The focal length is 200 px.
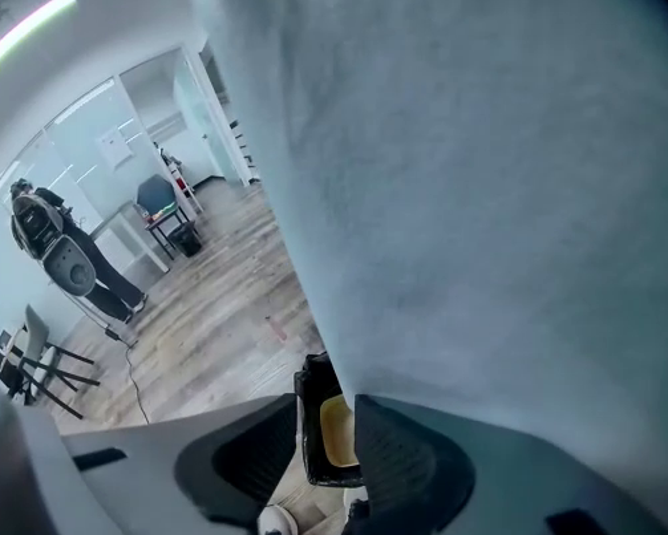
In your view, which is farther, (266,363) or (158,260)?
(158,260)

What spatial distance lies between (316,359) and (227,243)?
61.36 inches

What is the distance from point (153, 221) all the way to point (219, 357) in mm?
1709

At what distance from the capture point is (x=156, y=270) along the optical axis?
5.730 ft

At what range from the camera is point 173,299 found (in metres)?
1.26

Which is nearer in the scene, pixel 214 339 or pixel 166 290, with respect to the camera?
pixel 214 339

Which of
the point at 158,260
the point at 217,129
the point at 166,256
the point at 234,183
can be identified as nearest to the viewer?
the point at 158,260

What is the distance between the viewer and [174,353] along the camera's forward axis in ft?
2.90

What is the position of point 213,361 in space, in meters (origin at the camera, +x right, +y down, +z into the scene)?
(-0.586, 0.444, 0.806)

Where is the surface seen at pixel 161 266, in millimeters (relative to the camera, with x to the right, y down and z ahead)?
(-1622, -64, 1540)

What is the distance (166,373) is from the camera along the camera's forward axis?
2.597ft

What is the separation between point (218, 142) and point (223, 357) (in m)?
3.26

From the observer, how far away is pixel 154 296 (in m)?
1.37

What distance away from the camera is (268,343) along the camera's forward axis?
32.67 inches

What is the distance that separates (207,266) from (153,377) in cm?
91.9

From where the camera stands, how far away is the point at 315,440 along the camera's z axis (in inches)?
12.43

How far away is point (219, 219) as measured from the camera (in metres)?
2.15

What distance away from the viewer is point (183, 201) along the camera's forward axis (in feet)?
7.88

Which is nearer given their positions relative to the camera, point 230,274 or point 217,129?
point 230,274

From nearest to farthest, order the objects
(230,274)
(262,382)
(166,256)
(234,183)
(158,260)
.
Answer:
(262,382)
(230,274)
(158,260)
(166,256)
(234,183)

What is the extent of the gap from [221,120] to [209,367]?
124.98 inches

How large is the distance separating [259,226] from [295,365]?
52.47 inches

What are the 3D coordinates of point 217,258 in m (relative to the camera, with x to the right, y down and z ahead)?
(-0.951, -0.097, 1.504)
